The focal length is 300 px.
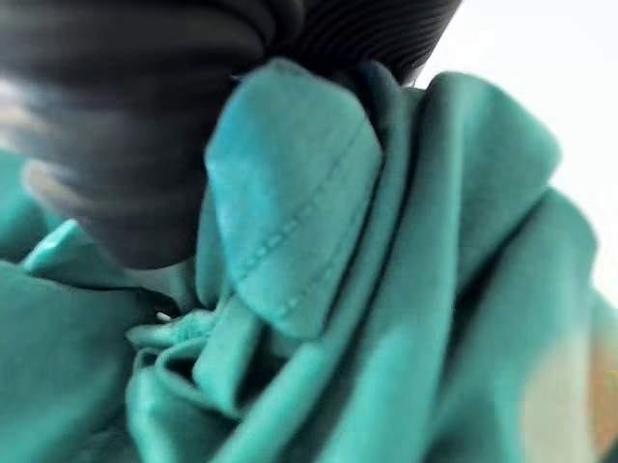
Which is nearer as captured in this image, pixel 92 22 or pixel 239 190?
pixel 92 22

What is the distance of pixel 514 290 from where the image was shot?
0.206ft

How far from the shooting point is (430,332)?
0.06m

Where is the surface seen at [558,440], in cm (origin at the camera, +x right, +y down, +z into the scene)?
(5.8, 4.3, 6.5)

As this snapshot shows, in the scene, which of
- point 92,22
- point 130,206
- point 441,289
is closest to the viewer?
point 92,22

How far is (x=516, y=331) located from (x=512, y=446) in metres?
0.03

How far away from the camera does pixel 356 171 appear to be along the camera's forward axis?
0.209 ft

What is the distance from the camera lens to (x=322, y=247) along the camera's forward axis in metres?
0.06

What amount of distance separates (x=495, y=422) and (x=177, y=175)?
0.09m

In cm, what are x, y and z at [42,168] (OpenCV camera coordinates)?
(-6.3, -1.9, 7.5)

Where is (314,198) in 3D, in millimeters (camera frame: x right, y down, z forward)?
(4, -9, 60)

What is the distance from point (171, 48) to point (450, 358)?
0.08m

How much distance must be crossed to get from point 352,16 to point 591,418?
0.409 feet

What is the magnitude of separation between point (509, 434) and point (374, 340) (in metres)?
0.04

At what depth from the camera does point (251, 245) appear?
6.3cm

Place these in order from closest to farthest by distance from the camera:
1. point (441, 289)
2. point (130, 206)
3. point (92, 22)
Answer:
point (92, 22)
point (441, 289)
point (130, 206)

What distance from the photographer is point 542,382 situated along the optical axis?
0.06 m

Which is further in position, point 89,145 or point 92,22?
point 89,145

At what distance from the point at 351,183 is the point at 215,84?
3.2 centimetres

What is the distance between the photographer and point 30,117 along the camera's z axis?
0.06 metres

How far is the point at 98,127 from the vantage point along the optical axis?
5.9 centimetres

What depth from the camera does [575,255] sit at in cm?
6.4
